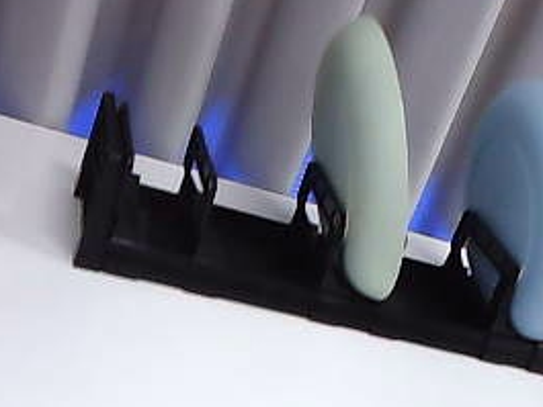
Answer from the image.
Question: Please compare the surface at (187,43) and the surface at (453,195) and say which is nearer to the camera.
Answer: the surface at (187,43)

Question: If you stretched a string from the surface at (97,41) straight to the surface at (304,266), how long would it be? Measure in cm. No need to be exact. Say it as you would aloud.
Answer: twenty-six centimetres

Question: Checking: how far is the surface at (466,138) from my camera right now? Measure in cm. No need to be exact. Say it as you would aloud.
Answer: ninety centimetres

